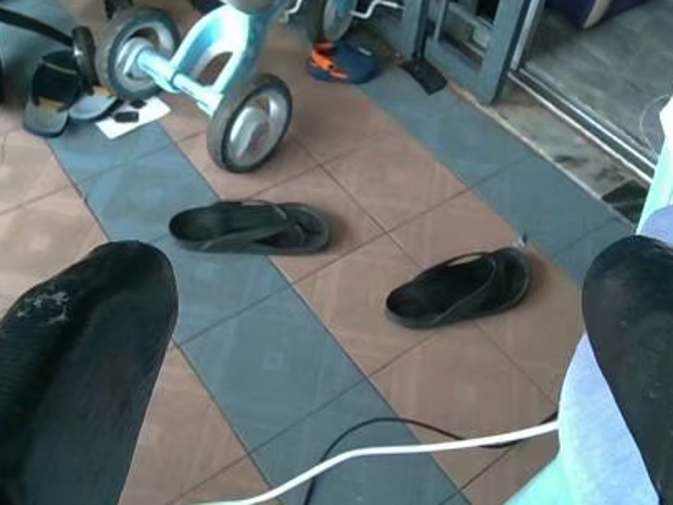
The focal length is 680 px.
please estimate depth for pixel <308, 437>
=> Roughly 92.8cm from the viewpoint.
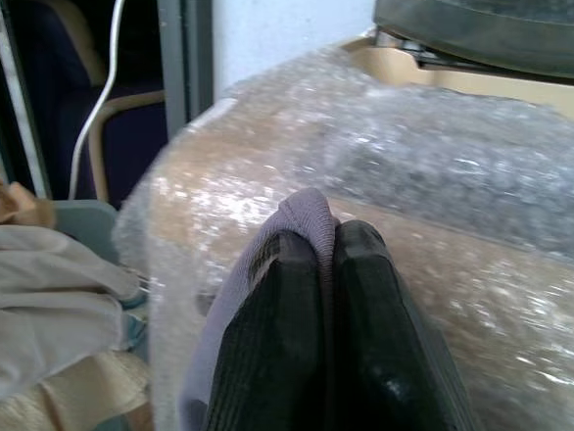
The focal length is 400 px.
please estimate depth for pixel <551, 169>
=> Roughly 18.0cm from the viewpoint.
